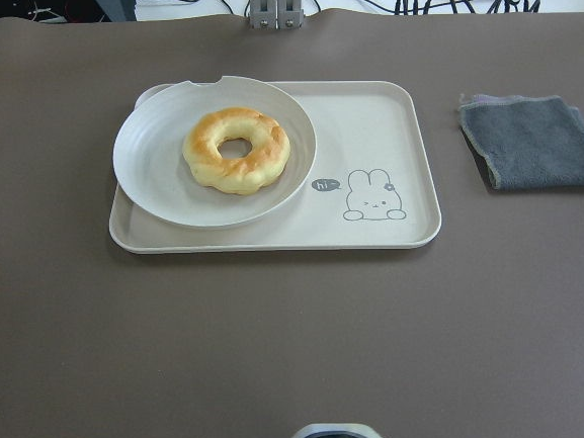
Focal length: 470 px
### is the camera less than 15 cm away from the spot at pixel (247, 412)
no

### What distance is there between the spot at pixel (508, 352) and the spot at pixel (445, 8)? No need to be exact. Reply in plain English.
Around 65 cm.

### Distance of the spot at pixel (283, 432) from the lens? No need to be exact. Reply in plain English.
It's roughly 34 cm from the lens.

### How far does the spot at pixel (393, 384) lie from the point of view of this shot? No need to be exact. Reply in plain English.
It's 36 cm away.

